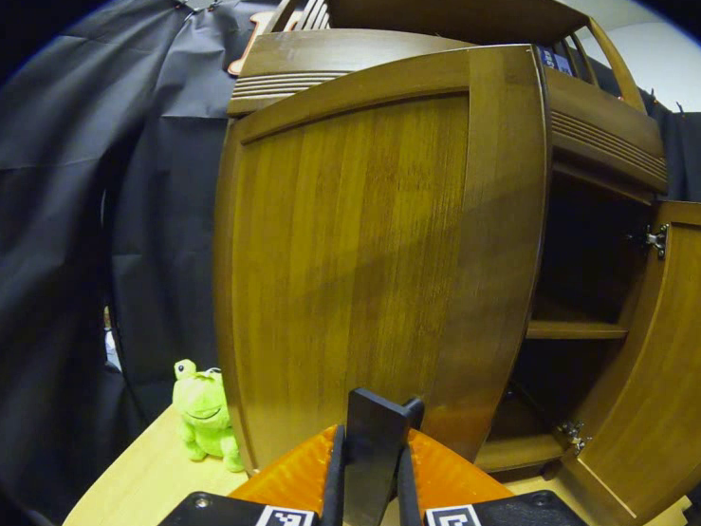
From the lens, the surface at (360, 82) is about 11cm away.
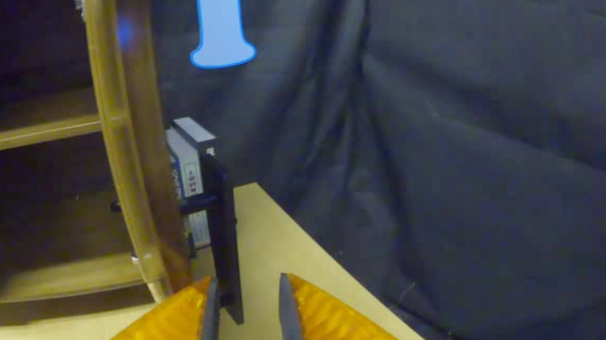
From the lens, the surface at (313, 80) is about 87cm away.
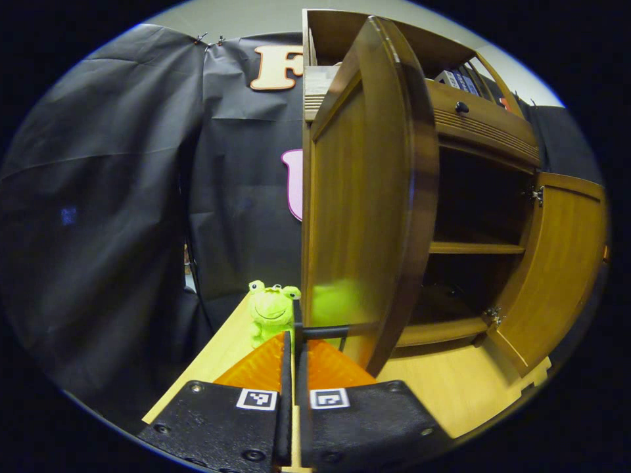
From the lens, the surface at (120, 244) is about 36cm away.
